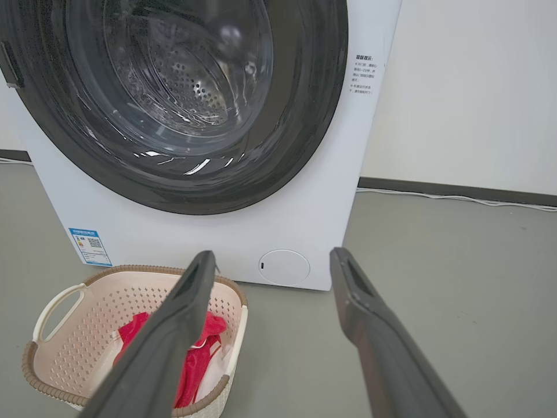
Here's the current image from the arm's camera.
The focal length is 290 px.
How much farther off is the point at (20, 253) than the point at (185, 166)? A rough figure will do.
10 inches
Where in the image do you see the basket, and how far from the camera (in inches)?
(89, 324), 19 inches
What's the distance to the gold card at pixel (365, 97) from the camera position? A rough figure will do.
not visible
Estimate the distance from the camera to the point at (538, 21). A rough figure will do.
34 inches
